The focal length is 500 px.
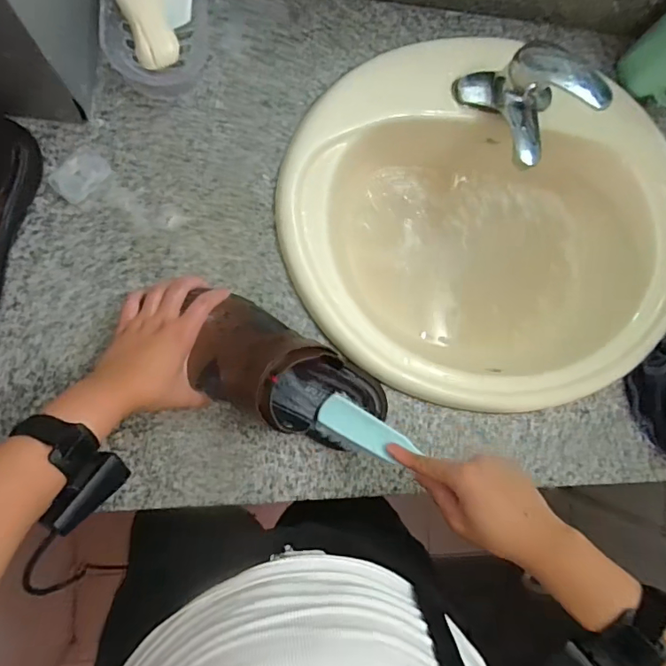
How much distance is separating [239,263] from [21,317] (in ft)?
0.751

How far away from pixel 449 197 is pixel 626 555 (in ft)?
2.983

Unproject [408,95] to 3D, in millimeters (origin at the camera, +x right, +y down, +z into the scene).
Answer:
(90, -284, 593)

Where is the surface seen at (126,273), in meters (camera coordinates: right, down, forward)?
(-0.223, -0.065, 0.535)

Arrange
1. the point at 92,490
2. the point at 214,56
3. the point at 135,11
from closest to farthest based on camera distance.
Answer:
the point at 92,490 < the point at 135,11 < the point at 214,56

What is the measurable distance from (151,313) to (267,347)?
0.120m

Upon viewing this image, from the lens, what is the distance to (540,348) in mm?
651

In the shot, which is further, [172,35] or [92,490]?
[172,35]

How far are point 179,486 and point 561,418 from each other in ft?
1.500

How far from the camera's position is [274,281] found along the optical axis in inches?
22.03

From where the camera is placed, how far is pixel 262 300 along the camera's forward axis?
556 millimetres

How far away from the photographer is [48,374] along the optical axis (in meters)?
0.510

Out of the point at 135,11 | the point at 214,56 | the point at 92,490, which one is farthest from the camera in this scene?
the point at 214,56

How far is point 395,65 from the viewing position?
1.961 ft

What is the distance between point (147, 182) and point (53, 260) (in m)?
0.128

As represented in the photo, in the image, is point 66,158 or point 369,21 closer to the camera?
point 66,158

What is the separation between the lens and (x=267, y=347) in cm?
48.0

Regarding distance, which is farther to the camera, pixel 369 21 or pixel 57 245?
pixel 369 21

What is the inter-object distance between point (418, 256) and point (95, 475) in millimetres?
475

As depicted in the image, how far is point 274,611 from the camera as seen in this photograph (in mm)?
336

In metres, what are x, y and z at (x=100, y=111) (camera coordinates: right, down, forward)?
(-0.250, -0.239, 0.534)

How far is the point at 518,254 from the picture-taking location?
693 mm

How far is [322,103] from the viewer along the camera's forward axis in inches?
22.82
